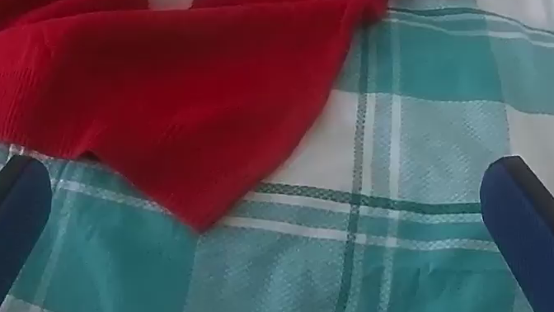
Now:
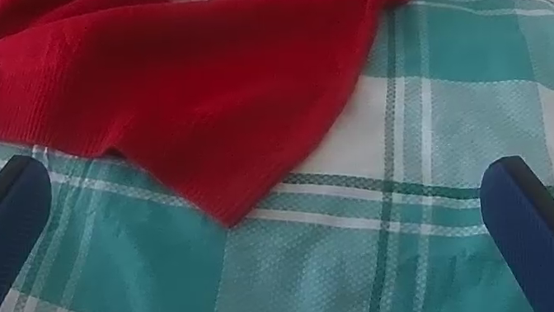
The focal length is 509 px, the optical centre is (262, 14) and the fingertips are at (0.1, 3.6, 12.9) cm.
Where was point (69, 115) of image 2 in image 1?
[46, 116]
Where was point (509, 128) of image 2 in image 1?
[476, 147]
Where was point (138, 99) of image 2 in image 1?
[115, 104]
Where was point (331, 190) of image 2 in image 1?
[301, 200]
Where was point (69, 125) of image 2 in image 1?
[46, 126]
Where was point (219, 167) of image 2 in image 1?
[193, 174]
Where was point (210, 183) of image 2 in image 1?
[183, 189]
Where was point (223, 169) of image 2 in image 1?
[196, 176]
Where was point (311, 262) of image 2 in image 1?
[278, 269]
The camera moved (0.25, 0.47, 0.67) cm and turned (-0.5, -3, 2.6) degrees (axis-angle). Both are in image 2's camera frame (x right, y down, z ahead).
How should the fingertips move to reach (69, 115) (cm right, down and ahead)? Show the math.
Match in image 1: (46, 116)
Lens distortion: too large to triangulate
Depth by eye ≈ 28.1 cm
Right of the camera ≈ -11.4 cm
Down from the camera ≈ 5.9 cm
From the fingertips = (right, down, depth) − fingertips = (-11.4, 5.9, 28.1) − (0.1, 3.6, 12.9) = (-11.5, 2.3, 15.2) cm
Between the fingers? no
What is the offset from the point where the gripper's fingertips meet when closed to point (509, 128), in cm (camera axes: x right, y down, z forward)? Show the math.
Match in image 1: (476, 147)
Lens distortion: too large to triangulate
Depth by eye ≈ 27.1 cm
Right of the camera ≈ 14.7 cm
Down from the camera ≈ 6.8 cm
From the fingertips = (right, down, depth) − fingertips = (14.7, 6.8, 27.1) − (0.1, 3.6, 12.9) = (14.6, 3.2, 14.2) cm
Between the fingers? no
